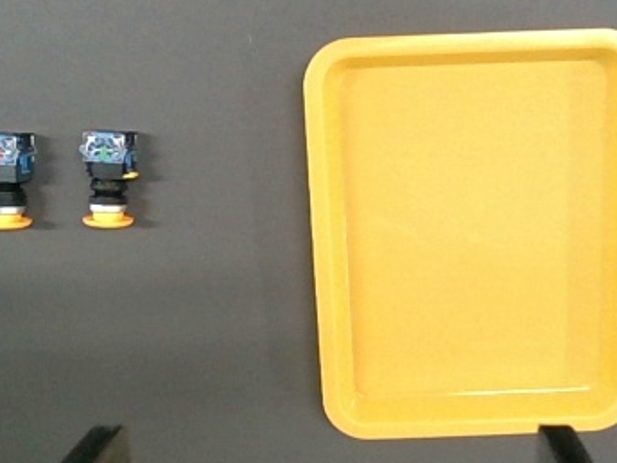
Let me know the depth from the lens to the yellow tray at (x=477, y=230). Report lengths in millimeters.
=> 574 mm.
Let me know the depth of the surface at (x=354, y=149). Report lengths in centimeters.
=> 56.8 cm.
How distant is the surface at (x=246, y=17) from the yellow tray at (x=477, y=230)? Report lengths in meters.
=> 0.258 m.
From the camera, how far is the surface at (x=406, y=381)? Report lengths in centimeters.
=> 61.2 cm.
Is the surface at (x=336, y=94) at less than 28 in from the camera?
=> Yes.
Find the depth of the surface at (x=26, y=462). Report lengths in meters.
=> 0.669 m.
